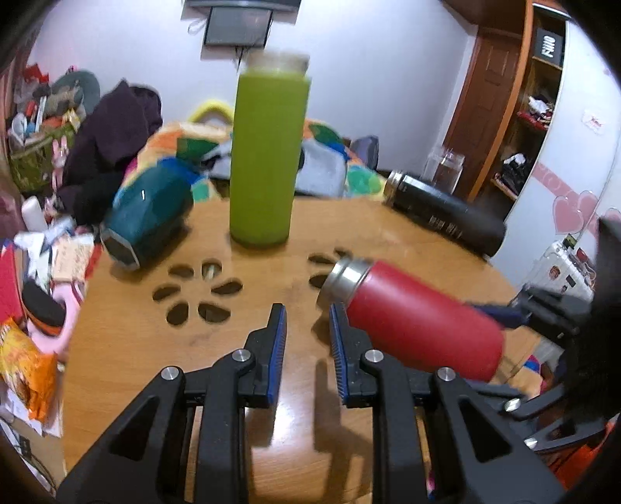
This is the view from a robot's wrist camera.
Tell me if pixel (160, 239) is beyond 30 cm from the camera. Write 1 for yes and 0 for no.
0
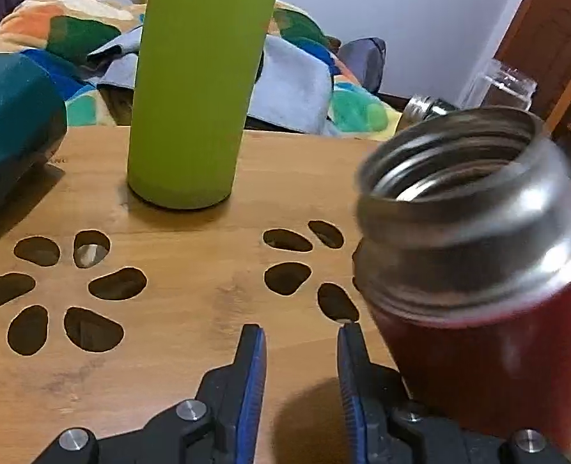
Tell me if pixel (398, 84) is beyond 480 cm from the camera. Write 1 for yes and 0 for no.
0
